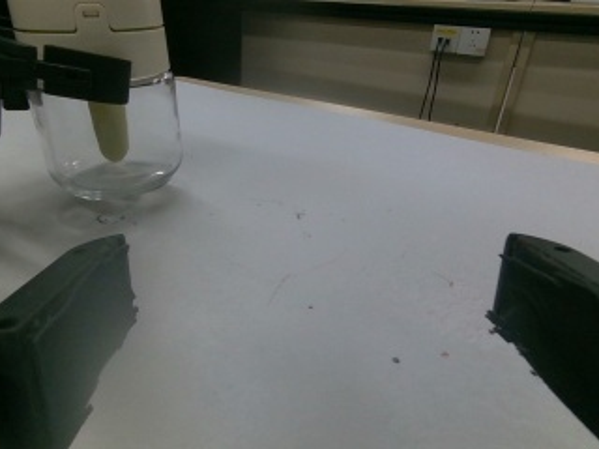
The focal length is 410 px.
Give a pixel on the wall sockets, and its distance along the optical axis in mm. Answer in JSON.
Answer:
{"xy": [459, 38], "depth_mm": 1330}

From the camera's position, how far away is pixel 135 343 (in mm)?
174

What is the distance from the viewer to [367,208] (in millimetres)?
283

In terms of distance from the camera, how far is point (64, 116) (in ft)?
0.711

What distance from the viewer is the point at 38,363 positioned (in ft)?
0.187

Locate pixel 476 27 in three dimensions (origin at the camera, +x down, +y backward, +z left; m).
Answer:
(-0.619, -1.298, -0.551)

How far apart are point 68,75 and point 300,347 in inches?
6.51

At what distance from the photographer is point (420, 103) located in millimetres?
1486

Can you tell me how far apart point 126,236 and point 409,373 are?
178 mm

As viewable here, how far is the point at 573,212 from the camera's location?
0.289 metres

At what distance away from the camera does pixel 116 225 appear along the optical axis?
254 mm

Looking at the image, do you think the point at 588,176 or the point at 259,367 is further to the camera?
the point at 588,176

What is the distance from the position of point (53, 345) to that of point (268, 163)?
0.958ft

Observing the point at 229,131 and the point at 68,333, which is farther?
the point at 229,131

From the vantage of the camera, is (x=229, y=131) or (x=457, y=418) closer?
(x=457, y=418)

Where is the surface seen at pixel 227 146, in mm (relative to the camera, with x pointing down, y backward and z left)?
(-72, -374, 67)

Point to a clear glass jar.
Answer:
[109, 141]

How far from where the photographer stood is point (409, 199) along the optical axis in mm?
297

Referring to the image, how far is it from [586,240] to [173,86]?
0.272 metres
